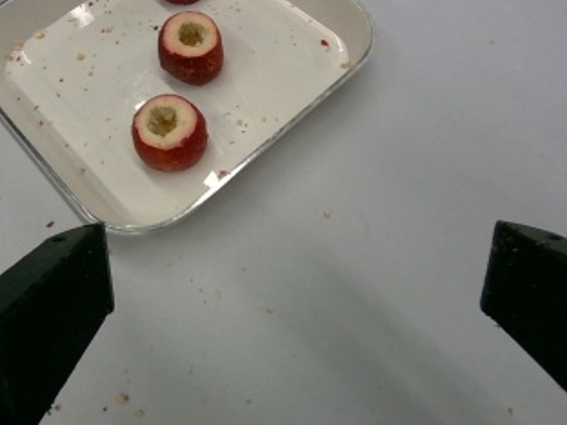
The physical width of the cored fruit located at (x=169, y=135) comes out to 0.028m.
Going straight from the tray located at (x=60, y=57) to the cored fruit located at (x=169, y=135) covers 0.092m.
